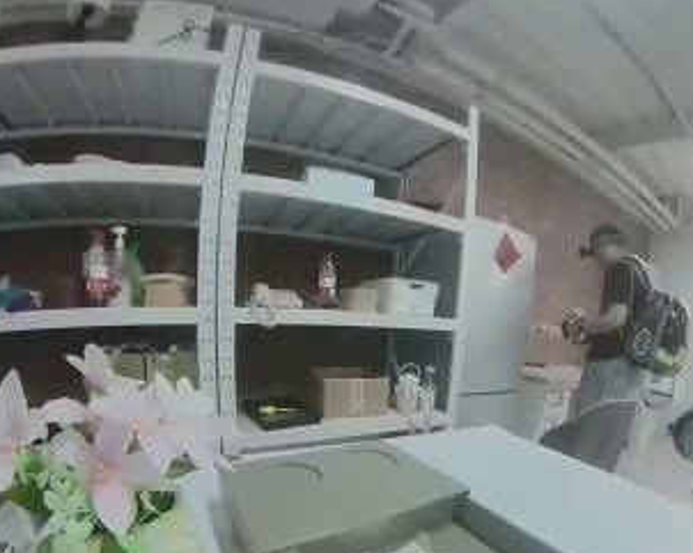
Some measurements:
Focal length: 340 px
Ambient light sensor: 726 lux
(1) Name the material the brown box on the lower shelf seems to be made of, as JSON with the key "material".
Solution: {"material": "cardboard"}
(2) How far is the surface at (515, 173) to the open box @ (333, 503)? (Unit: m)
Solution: 2.87 m
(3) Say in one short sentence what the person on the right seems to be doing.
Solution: The person seems to be standing and handling something in their hands.
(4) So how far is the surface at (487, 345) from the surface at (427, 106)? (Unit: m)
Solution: 1.62 m
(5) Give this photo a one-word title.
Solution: Storeroom
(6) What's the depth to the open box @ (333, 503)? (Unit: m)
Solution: 0.28 m
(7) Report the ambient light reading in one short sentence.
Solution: The ambient light sensor reads 726 lux.
